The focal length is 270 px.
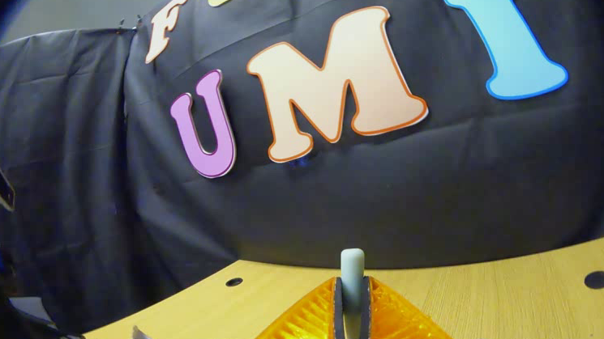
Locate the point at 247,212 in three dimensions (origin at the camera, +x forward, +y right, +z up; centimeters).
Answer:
(72.9, -15.9, -13.8)

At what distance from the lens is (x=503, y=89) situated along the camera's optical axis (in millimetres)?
332

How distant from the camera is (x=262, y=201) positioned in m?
0.69

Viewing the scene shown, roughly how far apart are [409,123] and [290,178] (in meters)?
0.32

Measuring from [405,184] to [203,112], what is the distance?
0.64 meters

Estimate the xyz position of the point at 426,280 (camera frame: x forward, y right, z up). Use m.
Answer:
(0.397, 0.219, -0.235)

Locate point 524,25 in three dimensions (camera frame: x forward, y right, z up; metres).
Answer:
(0.276, 0.396, 0.321)

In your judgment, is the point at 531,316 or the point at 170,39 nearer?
the point at 531,316

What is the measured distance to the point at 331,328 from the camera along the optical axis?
8.1cm

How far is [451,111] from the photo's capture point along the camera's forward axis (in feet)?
1.31

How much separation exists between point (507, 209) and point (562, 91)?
0.27 metres

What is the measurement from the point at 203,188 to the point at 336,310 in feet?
2.65

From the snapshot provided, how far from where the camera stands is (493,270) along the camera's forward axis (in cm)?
32.6

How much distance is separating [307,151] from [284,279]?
0.37 m

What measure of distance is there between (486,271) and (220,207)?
29.07 inches

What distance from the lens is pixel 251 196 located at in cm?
71.2

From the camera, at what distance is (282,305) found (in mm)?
487

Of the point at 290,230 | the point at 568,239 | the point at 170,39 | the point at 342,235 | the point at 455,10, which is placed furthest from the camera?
the point at 170,39

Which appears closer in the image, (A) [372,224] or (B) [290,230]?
(A) [372,224]

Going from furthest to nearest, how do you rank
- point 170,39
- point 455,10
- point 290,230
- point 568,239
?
point 170,39, point 290,230, point 455,10, point 568,239

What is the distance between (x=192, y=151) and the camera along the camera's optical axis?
2.665 ft

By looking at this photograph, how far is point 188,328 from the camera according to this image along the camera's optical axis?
1.487 feet

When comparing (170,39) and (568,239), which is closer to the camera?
(568,239)
